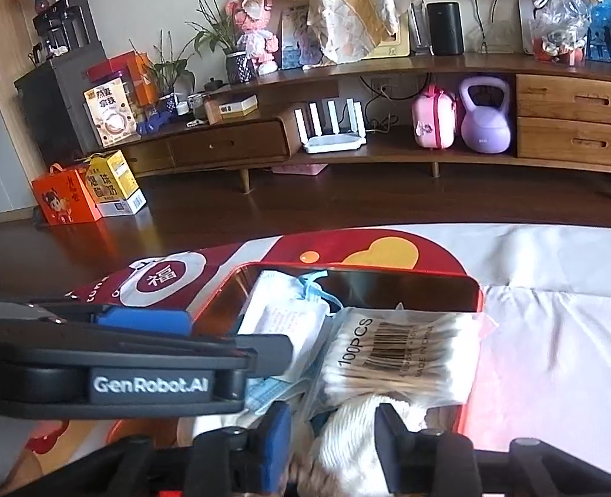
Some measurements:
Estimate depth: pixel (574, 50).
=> 115.5 centimetres
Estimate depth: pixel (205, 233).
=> 170.4 centimetres
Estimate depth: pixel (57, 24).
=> 196.8 centimetres
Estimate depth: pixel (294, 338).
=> 23.9 centimetres
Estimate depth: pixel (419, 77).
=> 167.5 centimetres
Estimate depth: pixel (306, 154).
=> 171.0 centimetres
